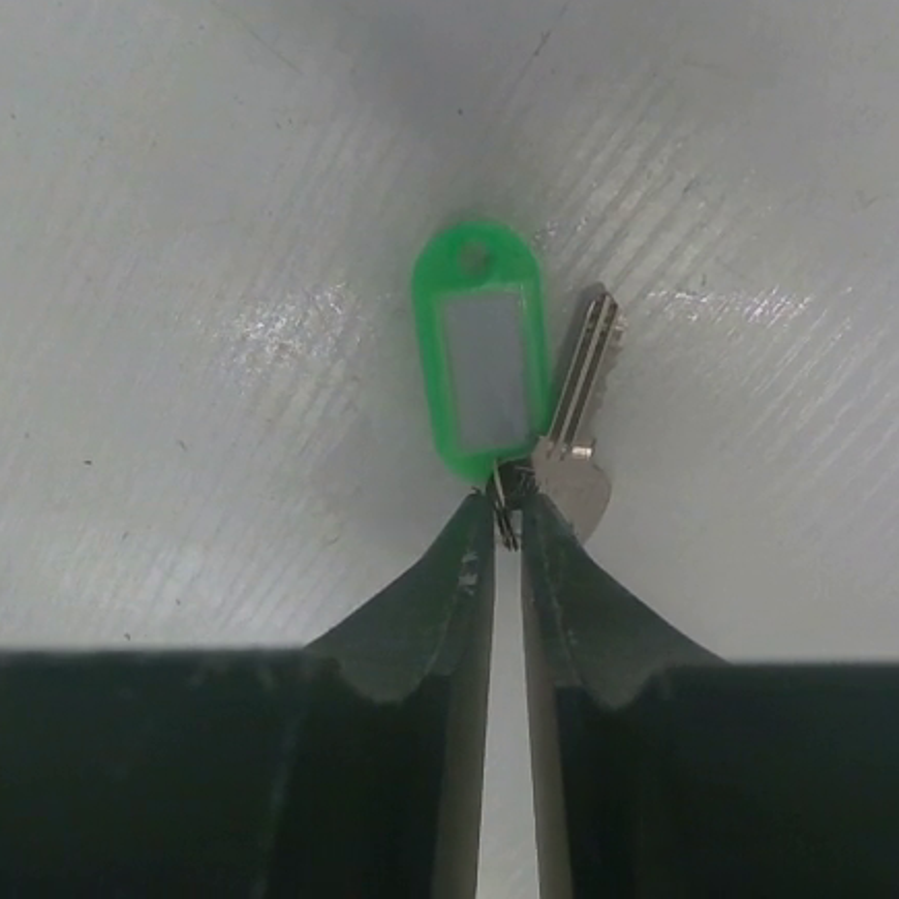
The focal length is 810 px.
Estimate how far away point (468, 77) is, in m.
0.13
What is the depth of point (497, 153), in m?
0.13
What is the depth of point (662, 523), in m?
0.16
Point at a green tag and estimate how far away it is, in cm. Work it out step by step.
Location: (476, 288)
Endpoints: (470, 223), (493, 470)
Size in pixels = √((493 − 470)² + (470 − 223)²) = 248 px
True size ≈ 4.6 cm
Depth = focal length × true size ÷ size in pixels = 810 × 4.6 ÷ 248 = 15.0 cm
